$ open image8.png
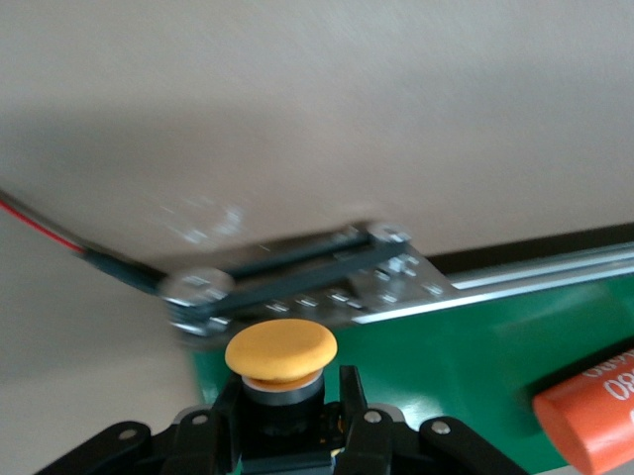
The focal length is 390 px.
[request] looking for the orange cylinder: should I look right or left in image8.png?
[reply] Right
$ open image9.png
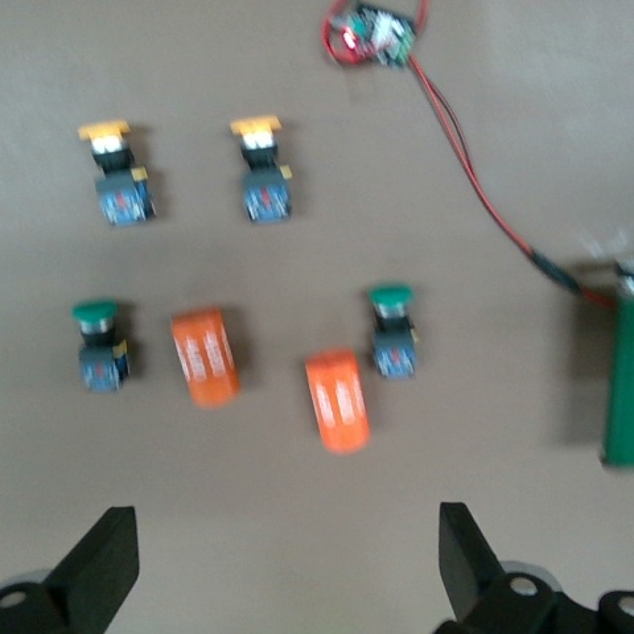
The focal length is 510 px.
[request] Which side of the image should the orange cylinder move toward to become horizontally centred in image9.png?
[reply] Right
